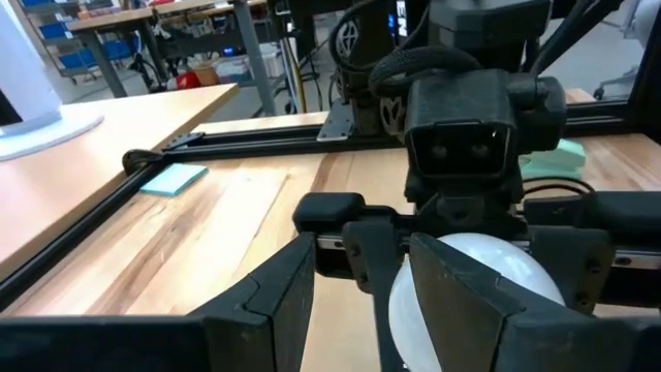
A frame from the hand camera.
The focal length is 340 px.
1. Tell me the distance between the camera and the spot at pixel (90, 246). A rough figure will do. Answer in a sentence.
The spot at pixel (90, 246) sits about 42 centimeters away.
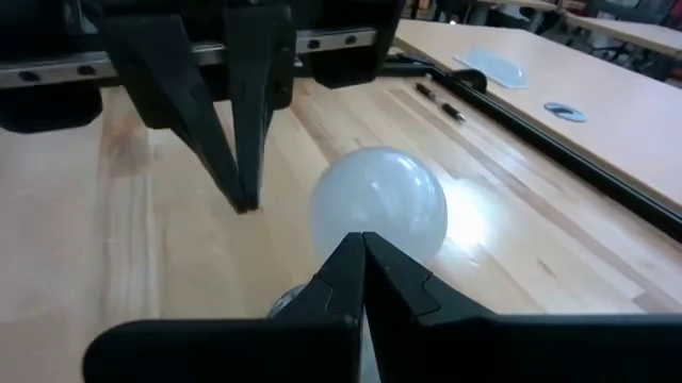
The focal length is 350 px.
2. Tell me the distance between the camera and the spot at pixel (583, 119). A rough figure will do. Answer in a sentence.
The spot at pixel (583, 119) sits about 63 centimeters away.
